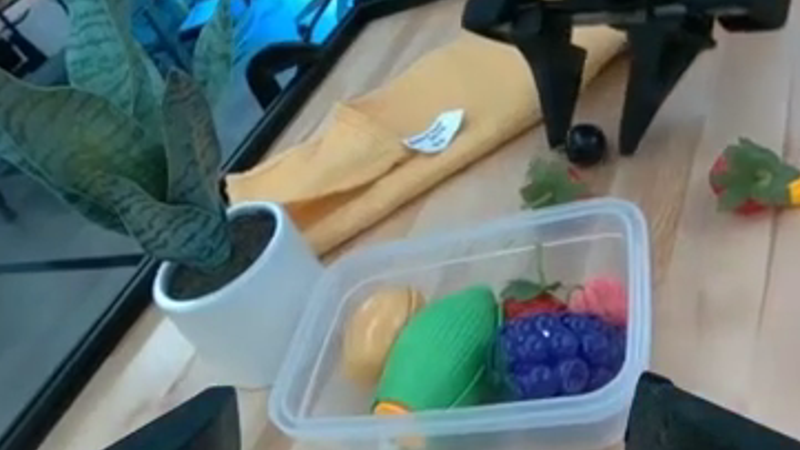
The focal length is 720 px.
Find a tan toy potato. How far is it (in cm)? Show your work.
Pixel: (377, 322)
Opposite edges: (347, 375), (401, 286)
Size in pixels = √((401 − 347)² + (375 − 286)²) = 104 px
Actual size ≈ 5.6 cm
Depth = focal length × actual size ÷ size in pixels = 720 × 5.6 ÷ 104 = 38.8 cm
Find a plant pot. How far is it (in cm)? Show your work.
Pixel: (238, 322)
Opposite edges: (193, 344), (307, 246)
Size in pixels = √((307 − 193)² + (344 − 246)²) = 150 px
Actual size ≈ 8.9 cm
Depth = focal length × actual size ÷ size in pixels = 720 × 8.9 ÷ 150 = 42.7 cm
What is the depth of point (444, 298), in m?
0.356
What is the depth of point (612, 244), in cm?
33.5
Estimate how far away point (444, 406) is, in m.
0.316
